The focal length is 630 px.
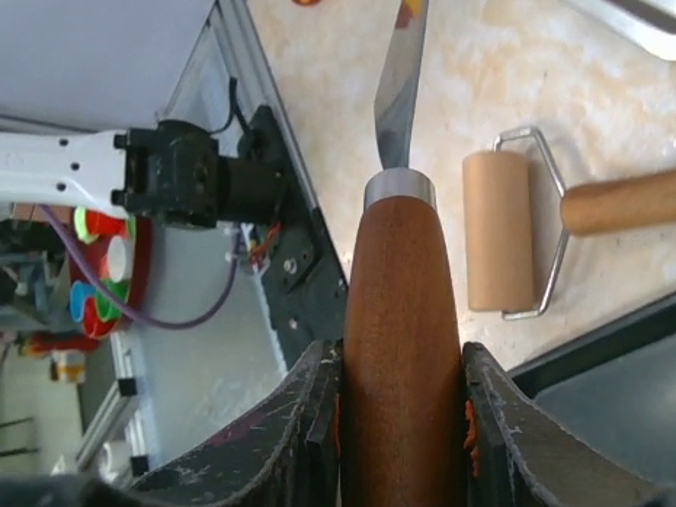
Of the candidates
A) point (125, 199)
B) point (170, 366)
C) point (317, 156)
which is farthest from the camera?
point (170, 366)

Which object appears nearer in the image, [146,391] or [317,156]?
[317,156]

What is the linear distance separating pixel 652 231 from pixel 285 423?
0.926 feet

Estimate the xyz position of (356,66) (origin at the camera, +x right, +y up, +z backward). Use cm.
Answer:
(1.8, 16.2, -54.9)

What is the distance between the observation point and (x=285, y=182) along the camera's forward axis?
61.8 cm

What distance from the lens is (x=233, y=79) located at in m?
0.726

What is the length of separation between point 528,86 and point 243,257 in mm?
394

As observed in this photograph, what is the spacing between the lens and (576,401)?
34.5 centimetres

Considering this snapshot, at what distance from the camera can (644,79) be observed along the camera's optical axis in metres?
0.322

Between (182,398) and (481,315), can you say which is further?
(182,398)

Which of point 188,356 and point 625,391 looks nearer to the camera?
point 625,391

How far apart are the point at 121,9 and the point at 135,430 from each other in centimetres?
56.9

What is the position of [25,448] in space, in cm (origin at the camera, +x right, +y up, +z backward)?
(-238.8, -150.9, -514.7)

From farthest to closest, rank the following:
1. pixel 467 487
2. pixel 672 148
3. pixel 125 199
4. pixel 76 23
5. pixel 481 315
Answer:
pixel 76 23 → pixel 125 199 → pixel 481 315 → pixel 672 148 → pixel 467 487

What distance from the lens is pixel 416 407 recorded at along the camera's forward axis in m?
0.115

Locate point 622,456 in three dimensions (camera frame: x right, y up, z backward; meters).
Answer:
(0.154, -0.110, -0.319)

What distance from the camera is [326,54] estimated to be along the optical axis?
1.943ft

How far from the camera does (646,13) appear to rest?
0.321m

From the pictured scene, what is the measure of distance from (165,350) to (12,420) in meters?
5.344

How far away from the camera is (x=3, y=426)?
538.1 cm

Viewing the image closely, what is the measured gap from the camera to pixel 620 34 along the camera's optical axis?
1.082ft

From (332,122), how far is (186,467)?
51.9cm

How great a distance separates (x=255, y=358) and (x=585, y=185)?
0.430 meters
